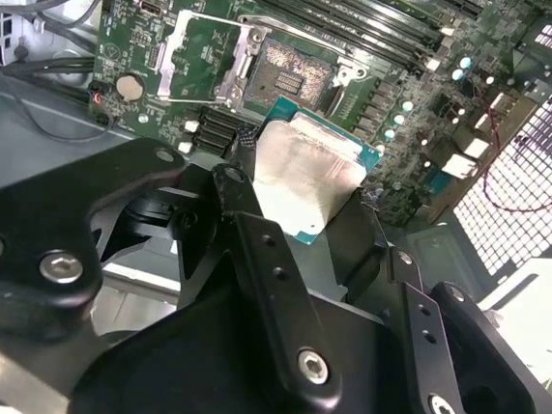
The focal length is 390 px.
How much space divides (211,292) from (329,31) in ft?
0.80

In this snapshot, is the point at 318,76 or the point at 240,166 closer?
the point at 240,166

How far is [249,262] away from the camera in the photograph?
78mm

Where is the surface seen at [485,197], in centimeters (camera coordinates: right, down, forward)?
(15.8, -0.7, 28.7)

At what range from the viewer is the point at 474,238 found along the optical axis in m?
0.29

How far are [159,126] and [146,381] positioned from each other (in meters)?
0.29

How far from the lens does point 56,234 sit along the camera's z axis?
65mm

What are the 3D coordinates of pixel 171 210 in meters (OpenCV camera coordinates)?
(-0.028, 0.001, 0.105)

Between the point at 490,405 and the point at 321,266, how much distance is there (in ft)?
0.69

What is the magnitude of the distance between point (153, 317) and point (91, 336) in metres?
0.34

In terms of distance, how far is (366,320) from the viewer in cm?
9.0

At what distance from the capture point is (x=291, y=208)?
153 mm

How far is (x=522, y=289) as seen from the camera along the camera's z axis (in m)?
0.23

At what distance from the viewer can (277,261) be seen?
8.2 cm

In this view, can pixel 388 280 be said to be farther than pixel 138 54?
No

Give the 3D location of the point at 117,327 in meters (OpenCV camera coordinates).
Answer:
(-0.154, 0.118, 0.373)

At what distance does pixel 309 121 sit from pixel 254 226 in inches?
2.35

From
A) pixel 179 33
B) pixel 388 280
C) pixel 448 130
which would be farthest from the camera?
pixel 448 130

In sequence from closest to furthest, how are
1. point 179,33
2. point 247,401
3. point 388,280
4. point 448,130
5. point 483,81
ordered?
point 247,401 < point 388,280 < point 179,33 < point 483,81 < point 448,130

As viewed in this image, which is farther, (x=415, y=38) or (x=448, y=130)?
(x=448, y=130)

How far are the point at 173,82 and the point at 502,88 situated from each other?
0.825 feet

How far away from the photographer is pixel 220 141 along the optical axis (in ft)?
1.06

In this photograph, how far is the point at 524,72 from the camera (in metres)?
0.28
